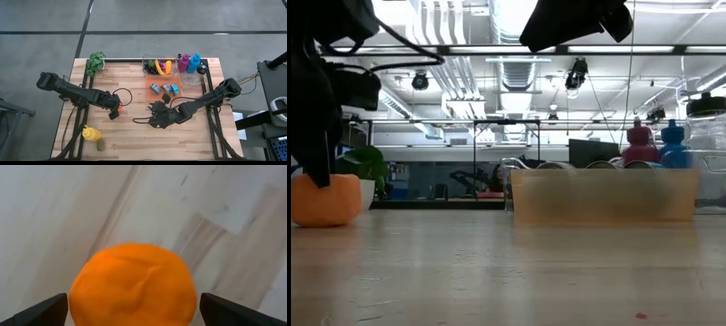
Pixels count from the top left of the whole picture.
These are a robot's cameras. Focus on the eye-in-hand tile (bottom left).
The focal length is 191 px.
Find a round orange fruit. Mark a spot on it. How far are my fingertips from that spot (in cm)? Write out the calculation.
Where the fingertips would meet: at (135, 300), depth ~ 11.0 cm
Round orange fruit: at (133, 303), depth ~ 9.7 cm
Forward = object depth - fingertip depth = 9.7 - 11.0 = -1.3 cm
Right of the fingertips ~ -0.2 cm
Down from the fingertips ~ -0.1 cm
Distance = sqrt(forward**2 + right**2 + down**2) = sqrt((-1.3)**2 + (-0.2)**2 + (-0.1)**2) = 1.3 cm
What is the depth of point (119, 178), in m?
0.148
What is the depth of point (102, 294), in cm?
9.8
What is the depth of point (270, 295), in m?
0.154
